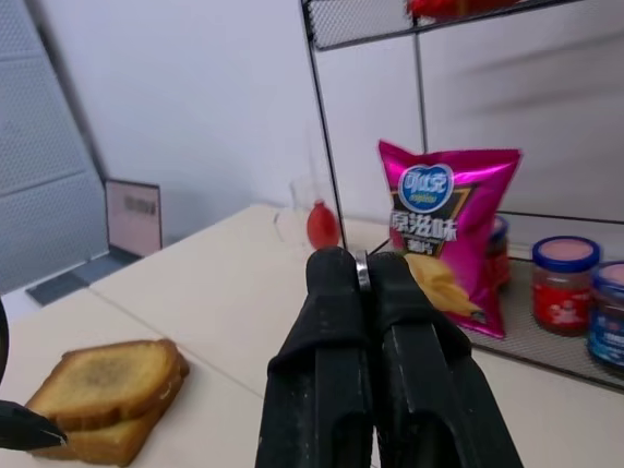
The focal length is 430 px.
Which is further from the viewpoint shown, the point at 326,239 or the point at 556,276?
the point at 326,239

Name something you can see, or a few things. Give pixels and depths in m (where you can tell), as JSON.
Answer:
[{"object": "pink chip bag", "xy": [441, 226], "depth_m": 0.393}, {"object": "wire rack", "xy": [323, 127]}]

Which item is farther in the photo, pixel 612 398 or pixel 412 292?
pixel 612 398

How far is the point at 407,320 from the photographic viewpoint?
2.78 inches

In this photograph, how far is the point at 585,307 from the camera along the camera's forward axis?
0.384 meters

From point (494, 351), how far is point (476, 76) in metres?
0.325

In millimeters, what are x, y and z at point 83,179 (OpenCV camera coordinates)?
(-796, -190, 1495)

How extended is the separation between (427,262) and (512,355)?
11.3 cm

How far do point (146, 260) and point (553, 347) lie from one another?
0.663m

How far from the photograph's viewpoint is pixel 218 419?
15.45 inches

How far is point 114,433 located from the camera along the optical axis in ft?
1.217

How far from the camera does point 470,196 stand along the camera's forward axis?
0.377m

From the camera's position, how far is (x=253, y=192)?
3.182 ft

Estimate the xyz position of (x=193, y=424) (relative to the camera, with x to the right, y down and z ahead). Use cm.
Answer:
(-10.9, 17.7, 39.2)

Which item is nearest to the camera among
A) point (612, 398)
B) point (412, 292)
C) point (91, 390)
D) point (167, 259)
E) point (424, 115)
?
point (412, 292)

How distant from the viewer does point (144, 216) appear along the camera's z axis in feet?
3.643

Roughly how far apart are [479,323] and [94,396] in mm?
378

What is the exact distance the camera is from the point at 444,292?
42.1 centimetres
